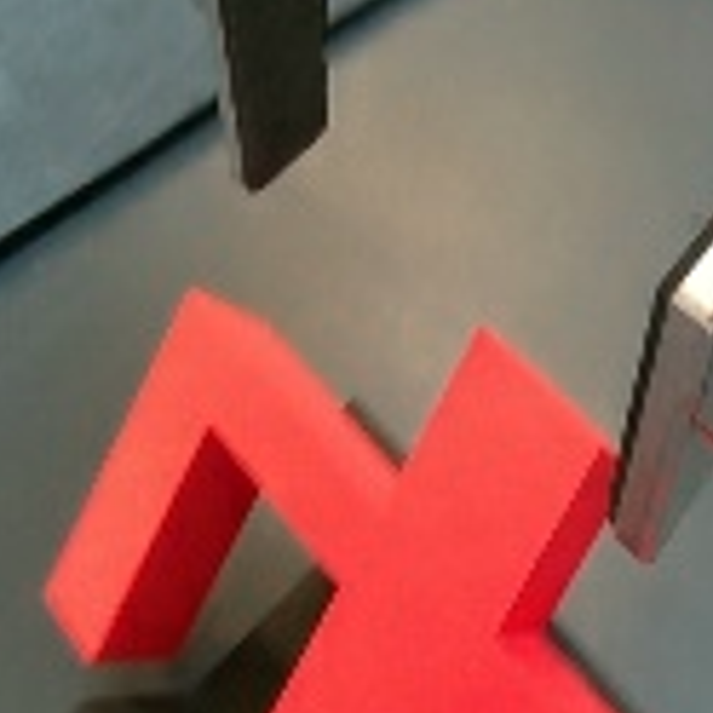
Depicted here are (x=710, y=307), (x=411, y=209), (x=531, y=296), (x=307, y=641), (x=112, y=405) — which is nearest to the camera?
(x=710, y=307)

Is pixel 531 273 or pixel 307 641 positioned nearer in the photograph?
pixel 307 641

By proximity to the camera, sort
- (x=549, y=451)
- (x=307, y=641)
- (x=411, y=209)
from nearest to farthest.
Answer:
(x=549, y=451) < (x=307, y=641) < (x=411, y=209)

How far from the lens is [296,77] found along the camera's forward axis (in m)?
0.174

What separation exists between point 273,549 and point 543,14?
227mm

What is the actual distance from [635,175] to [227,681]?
0.210 m

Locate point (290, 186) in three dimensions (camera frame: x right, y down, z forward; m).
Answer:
(-0.024, -0.046, 0.335)

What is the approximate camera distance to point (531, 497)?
161 mm

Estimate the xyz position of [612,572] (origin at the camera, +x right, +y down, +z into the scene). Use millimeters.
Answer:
(74, 46, 251)

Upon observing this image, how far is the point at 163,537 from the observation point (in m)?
0.204

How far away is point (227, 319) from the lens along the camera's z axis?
0.664 feet

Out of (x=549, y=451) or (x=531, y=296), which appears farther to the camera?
(x=531, y=296)

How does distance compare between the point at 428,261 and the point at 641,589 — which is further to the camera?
the point at 428,261

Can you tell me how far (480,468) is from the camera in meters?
0.167

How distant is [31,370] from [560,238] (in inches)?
7.17

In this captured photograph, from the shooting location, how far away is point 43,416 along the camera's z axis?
28.1cm

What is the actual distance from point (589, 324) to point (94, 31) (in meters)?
0.188

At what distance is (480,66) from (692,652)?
205mm

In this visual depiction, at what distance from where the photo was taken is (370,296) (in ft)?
1.010

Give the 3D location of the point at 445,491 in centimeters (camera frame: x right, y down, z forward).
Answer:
(1.7, 1.9, 16.9)

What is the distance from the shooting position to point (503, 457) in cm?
16.5

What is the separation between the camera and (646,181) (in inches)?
13.30

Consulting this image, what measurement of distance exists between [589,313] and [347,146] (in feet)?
0.342
